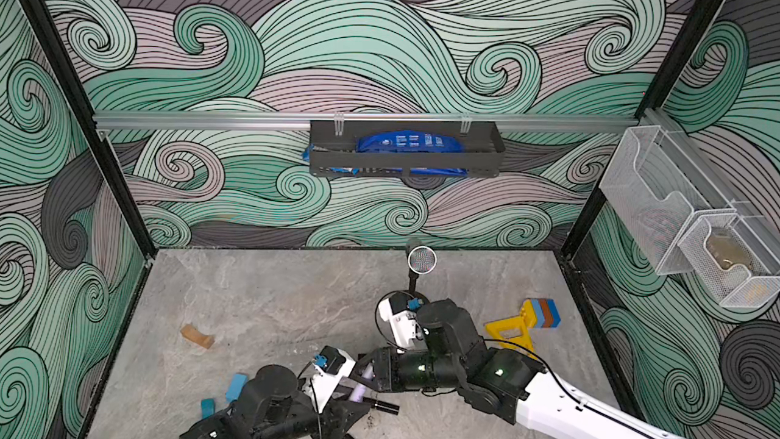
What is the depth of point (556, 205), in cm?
117.9
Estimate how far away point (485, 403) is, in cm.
54.3
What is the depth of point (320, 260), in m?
1.21
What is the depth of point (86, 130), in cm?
97.0
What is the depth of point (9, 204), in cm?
74.9
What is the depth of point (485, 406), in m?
0.55
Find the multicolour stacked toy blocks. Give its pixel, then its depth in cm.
(546, 313), 105.9 cm
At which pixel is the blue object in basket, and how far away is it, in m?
(389, 142), 0.945 m
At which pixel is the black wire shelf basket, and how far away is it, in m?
(339, 149), 0.941 m
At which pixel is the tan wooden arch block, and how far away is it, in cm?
(188, 331), 105.3 cm
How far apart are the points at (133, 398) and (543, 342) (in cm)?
93.4
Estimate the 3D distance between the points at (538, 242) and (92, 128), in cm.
117.2
